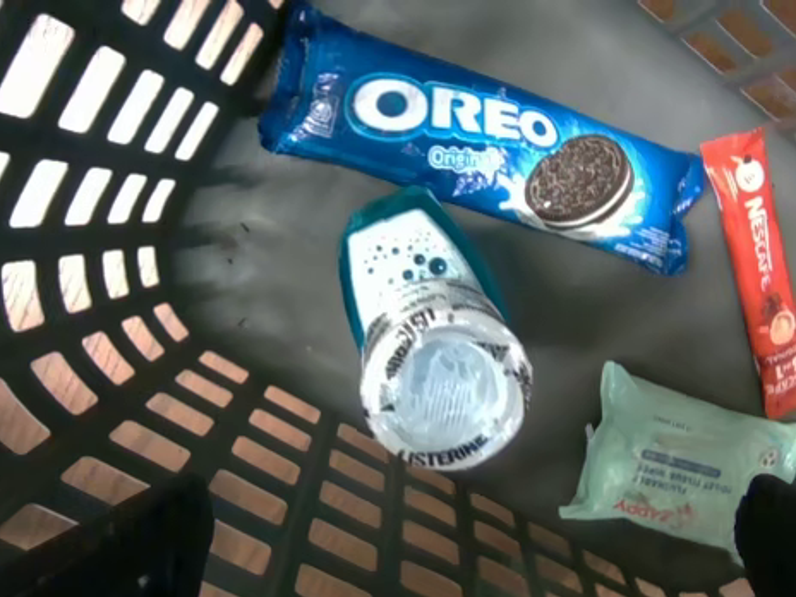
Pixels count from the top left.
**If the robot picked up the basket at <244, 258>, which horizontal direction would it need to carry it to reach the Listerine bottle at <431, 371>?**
right

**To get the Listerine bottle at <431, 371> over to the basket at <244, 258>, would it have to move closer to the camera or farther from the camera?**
farther

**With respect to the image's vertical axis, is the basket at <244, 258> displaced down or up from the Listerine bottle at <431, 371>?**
up

